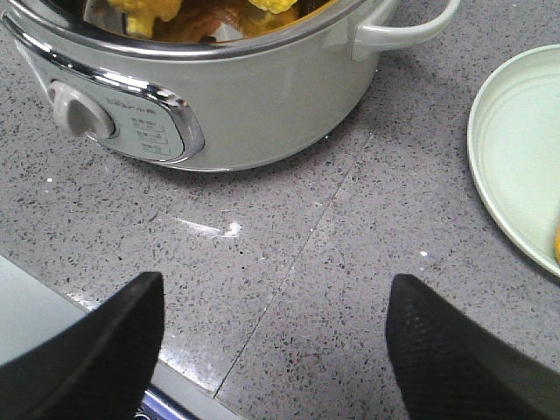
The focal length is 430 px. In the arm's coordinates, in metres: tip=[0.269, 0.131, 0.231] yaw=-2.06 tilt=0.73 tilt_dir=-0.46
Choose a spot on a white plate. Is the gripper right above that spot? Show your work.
White plate: pixel (514, 120)
Going straight down, the gripper lands at: (281, 336)
Gap right in the image ≈ 0.179 m
Gap up in the image ≈ 0.163 m
Image right, in the arm's axes = (cos(yaw), sin(yaw)) = (cos(-2.06), sin(-2.06)) = (-0.470, -0.883)
Image up, in the arm's axes = (-sin(yaw), cos(yaw)) = (0.883, -0.470)
Move = gap right × image right + gap up × image up = 0.179 × (-0.470, -0.883) + 0.163 × (0.883, -0.470) = (0.060, -0.235) m
New position = tip + move = (0.269, 0.131) + (0.060, -0.235) = (0.329, -0.104) m
Length of the move = √(0.060² + (-0.235)²) = 0.243 m
Lined up (within 0.02 m)? 0.243 ≥ 0.02, so no
